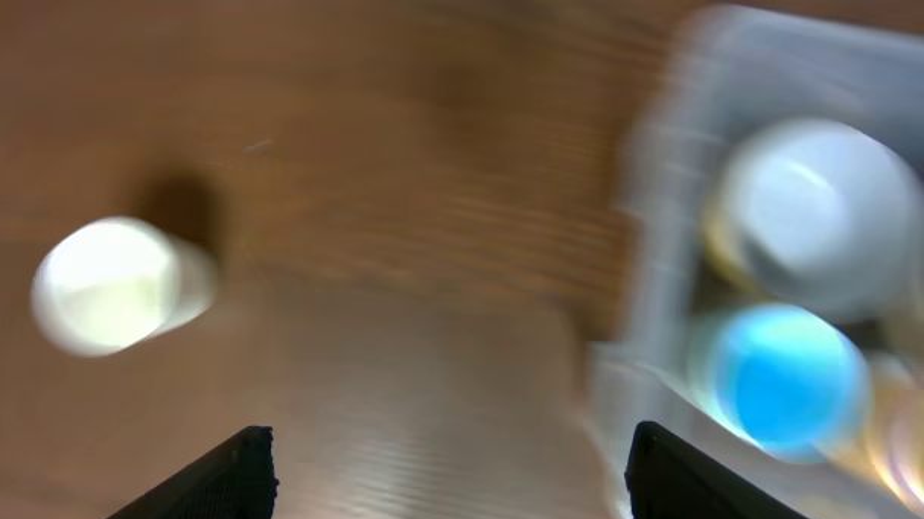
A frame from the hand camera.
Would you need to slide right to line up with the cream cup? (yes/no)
No.
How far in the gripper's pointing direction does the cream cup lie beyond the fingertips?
8.0 in.
